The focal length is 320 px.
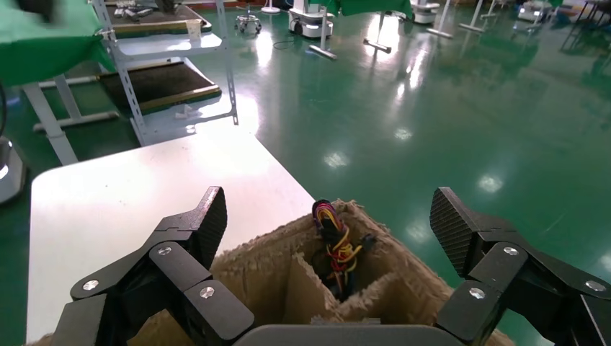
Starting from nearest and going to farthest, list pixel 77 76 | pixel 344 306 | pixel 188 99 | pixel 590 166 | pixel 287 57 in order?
pixel 344 306
pixel 188 99
pixel 590 166
pixel 77 76
pixel 287 57

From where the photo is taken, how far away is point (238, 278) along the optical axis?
31.4 cm

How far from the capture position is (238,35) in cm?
432.9

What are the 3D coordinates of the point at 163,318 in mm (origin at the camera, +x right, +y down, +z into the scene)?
(-133, 131, 287)

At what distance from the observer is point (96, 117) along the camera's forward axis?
7.209ft

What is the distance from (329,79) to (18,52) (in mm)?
2509

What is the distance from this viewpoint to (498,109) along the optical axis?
9.162 ft

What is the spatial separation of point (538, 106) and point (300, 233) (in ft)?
11.15

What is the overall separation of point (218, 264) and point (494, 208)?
1888 mm

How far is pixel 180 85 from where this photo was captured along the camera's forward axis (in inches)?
69.76

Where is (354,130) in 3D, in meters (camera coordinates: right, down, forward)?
(0.355, -0.352, 2.411)

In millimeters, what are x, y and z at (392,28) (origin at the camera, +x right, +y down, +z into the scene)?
(1306, -2291, 4832)

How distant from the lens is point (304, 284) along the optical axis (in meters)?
0.33

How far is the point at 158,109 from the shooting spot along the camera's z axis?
1.62m

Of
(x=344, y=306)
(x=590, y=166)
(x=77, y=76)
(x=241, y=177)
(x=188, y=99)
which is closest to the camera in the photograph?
(x=344, y=306)

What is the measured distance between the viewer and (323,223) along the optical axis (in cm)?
34.2

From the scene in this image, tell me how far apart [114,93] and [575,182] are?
9.254ft

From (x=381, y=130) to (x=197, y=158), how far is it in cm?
180.3

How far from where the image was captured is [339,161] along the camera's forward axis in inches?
82.38

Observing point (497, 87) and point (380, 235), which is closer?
point (380, 235)

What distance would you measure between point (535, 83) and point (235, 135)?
3598 millimetres

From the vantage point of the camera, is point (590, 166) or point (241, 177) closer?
point (241, 177)

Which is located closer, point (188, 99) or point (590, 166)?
point (188, 99)
